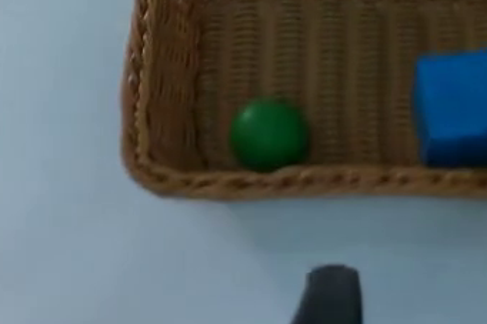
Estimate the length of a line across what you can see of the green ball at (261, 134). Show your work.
True size ≈ 4.3 cm
Edge pixels: (230, 134), (307, 134)
Apparent size = 307 − 230 = 77 px
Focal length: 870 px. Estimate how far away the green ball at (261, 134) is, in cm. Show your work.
Depth = focal length × true size ÷ apparent size = 870 × 4.3 ÷ 77 = 48.6 cm
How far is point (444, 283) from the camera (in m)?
0.483
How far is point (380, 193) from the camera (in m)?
0.452
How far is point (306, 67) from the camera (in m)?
0.537
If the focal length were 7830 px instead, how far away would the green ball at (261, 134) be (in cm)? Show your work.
Depth = focal length × true size ÷ apparent size = 7830 × 4.3 ÷ 77 = 437.3 cm
